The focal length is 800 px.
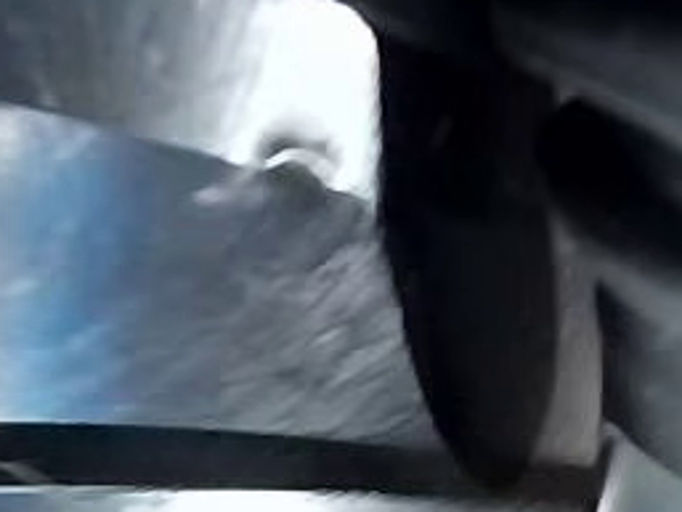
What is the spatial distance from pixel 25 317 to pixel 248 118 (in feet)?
0.115

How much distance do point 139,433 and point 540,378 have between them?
5.4 centimetres

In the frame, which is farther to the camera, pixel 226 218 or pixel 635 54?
pixel 226 218

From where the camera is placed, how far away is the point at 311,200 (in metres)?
0.099

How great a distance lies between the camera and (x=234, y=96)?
89 millimetres

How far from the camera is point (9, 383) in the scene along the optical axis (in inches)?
3.87

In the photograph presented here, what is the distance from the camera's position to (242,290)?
0.100 metres

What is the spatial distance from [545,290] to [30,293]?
6.2cm

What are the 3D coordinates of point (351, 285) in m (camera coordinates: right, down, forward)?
(0.001, 0.004, 0.101)

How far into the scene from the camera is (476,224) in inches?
3.86

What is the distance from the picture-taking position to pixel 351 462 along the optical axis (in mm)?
106

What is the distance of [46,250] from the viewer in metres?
0.095

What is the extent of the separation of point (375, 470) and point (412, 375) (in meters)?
0.014

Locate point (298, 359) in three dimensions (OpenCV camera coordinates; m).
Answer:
(-0.005, 0.013, 0.102)

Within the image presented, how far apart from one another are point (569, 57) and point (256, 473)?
67 mm

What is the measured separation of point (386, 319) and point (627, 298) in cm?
4.1

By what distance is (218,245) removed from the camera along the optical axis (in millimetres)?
98

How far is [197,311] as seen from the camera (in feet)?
0.327

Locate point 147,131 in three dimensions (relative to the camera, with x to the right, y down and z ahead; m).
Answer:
(-0.020, -0.012, 0.090)
